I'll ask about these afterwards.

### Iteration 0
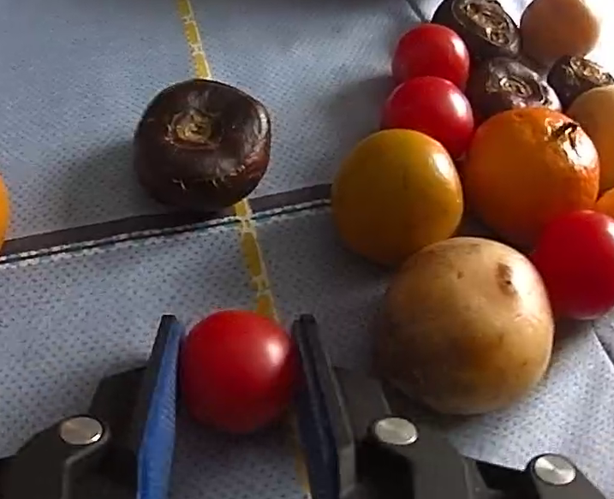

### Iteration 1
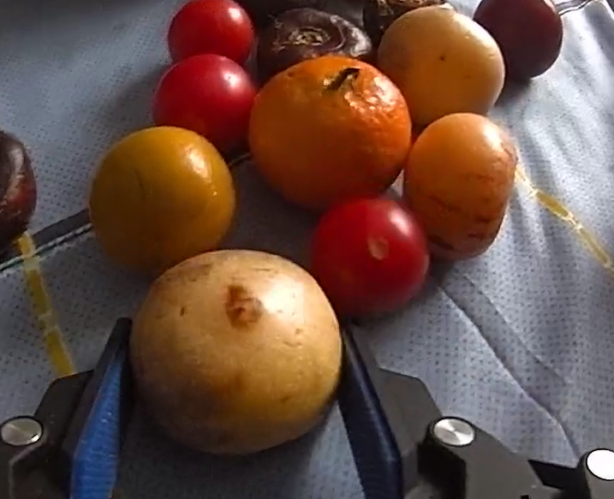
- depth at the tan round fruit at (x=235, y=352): 4 in
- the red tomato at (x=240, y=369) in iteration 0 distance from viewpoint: 4 in
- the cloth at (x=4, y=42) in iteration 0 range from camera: 7 in
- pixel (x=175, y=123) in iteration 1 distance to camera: 6 in
